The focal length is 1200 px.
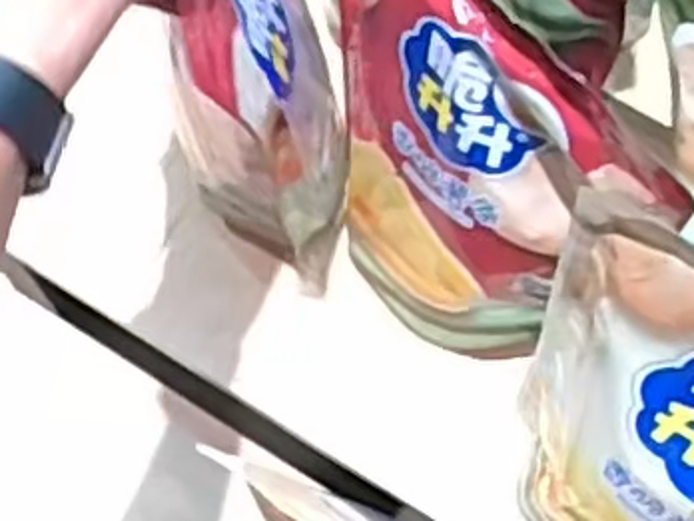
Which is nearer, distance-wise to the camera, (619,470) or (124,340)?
(619,470)

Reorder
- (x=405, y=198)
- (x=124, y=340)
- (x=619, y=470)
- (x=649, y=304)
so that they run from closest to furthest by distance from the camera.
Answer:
1. (x=649, y=304)
2. (x=619, y=470)
3. (x=405, y=198)
4. (x=124, y=340)

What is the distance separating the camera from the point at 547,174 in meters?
0.517

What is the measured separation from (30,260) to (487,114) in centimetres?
31.3

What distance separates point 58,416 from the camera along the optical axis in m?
0.809

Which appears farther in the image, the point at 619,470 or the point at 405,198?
the point at 405,198

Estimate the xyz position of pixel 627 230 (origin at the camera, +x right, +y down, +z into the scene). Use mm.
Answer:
(102, -11, 444)

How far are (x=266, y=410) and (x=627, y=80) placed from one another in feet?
0.850

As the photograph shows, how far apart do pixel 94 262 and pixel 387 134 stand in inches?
8.58

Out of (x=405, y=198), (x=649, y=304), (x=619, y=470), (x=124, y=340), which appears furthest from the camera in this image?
(x=124, y=340)

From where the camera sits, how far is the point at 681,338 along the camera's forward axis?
1.473 feet

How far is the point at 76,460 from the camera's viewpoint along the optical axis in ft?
2.616

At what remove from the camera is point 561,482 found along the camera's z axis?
57.3cm

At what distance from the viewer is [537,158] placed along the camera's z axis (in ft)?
1.699

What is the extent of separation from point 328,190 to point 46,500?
307 millimetres

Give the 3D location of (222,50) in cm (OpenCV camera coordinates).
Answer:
(-4.5, -7.5, 44.0)

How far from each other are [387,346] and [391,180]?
0.122 m

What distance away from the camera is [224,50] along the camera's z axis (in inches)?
17.34

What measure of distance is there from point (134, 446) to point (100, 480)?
3.2 centimetres

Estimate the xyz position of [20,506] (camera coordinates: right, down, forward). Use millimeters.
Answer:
(-216, 163, 784)

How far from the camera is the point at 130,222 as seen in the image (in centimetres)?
71.2

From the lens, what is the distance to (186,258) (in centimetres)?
70.5
